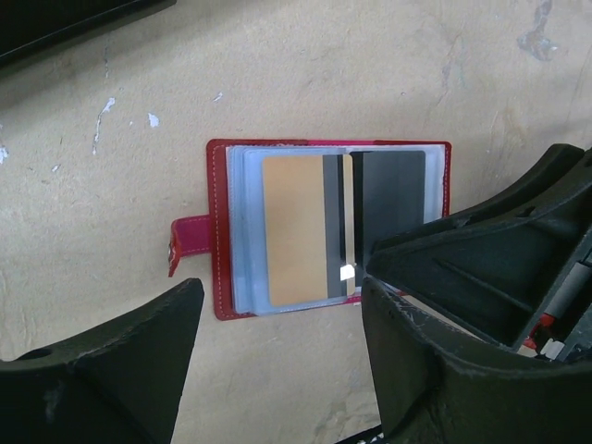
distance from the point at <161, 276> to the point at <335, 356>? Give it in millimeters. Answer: roughly 124 millimeters
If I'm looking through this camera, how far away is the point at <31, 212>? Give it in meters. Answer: 0.177 meters, roughly.
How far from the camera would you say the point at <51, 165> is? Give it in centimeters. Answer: I'd estimate 17.7 centimeters.
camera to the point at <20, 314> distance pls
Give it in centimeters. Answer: Estimated at 18.1 centimeters.
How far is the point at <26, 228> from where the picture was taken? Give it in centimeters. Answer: 17.7 centimeters or so.
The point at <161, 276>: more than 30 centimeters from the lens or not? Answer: No.
